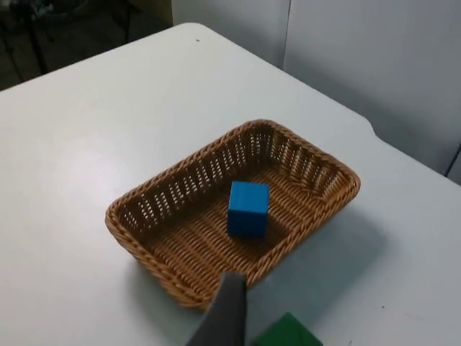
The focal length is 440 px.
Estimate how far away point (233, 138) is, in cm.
63.7
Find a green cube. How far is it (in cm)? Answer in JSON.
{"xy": [288, 334], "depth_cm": 44.4}
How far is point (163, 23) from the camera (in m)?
2.68
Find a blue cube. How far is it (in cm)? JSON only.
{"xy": [248, 209], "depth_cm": 54.0}
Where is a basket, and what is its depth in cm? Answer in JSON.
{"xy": [116, 217], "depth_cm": 52.0}
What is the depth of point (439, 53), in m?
0.68
